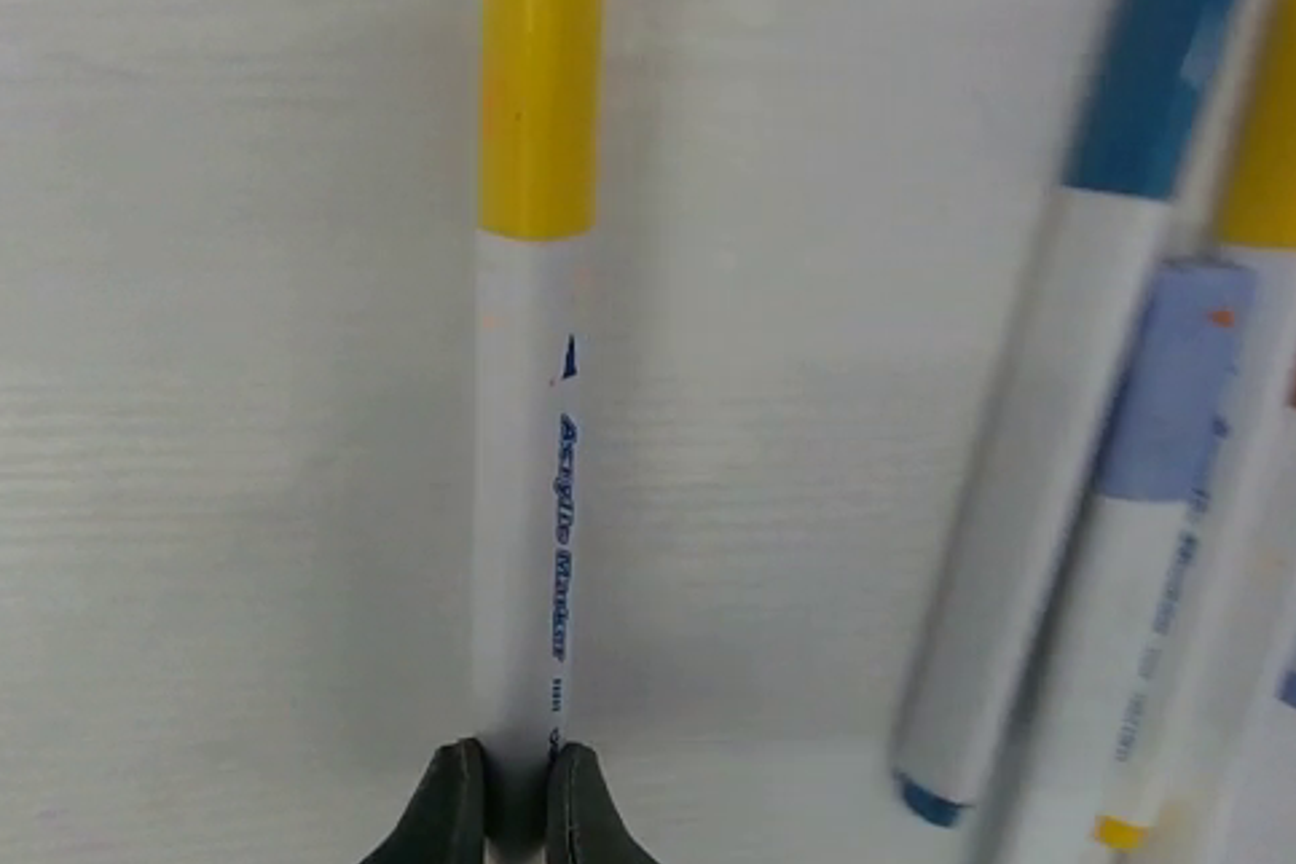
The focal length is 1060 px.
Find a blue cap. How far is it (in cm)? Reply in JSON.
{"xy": [1157, 65], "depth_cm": 12.2}
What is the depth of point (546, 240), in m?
0.11
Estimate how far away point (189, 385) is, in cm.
13.9
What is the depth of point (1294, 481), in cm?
14.5
